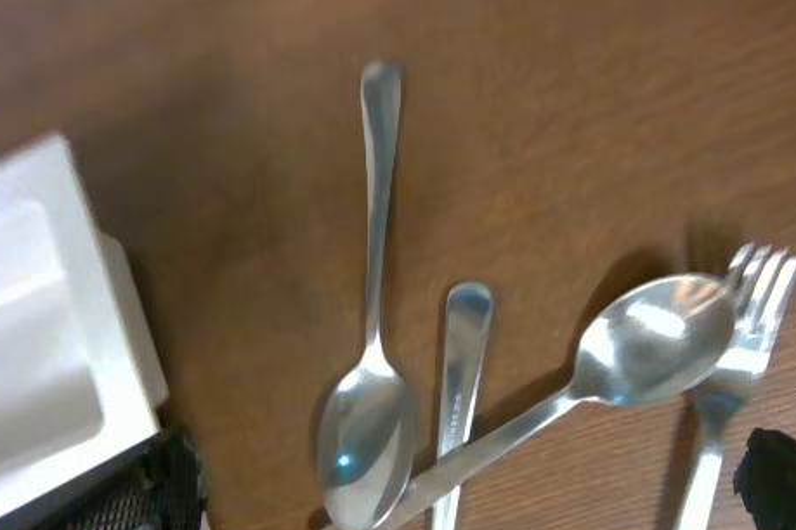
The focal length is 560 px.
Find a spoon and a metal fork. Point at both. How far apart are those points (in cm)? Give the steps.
Spoon: at (368, 418), depth ≈ 22.9 cm
Metal fork: at (762, 276), depth ≈ 21.1 cm
Difference in the image plane ≈ 16.2 cm
Depth difference = 22.9 − 21.1 = 1.8 cm
Total distance = √(difference in the image plane² + depth difference²) = √(16.2² + 1.8²) = 16.3 cm
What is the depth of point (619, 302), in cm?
21.4
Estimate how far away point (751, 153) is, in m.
0.221
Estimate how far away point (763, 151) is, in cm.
22.0
